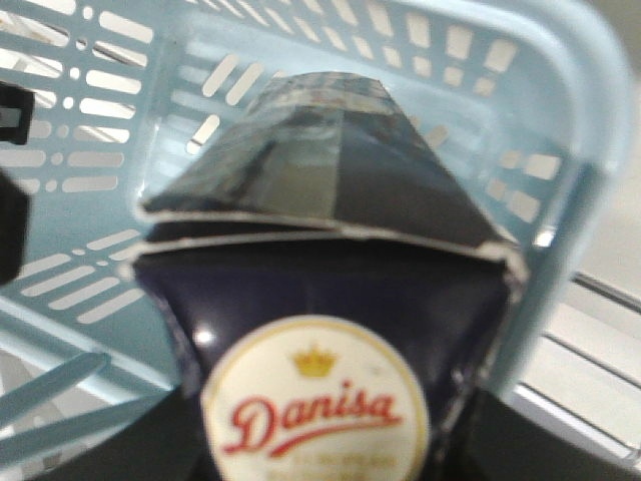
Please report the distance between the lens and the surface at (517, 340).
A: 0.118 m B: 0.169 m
B

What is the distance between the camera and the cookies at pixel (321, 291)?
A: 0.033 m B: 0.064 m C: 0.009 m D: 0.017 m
B

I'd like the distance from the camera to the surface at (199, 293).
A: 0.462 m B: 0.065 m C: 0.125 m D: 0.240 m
B

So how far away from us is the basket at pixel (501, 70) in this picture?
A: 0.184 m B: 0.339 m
A

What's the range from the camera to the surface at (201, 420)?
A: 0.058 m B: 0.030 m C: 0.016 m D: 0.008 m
A

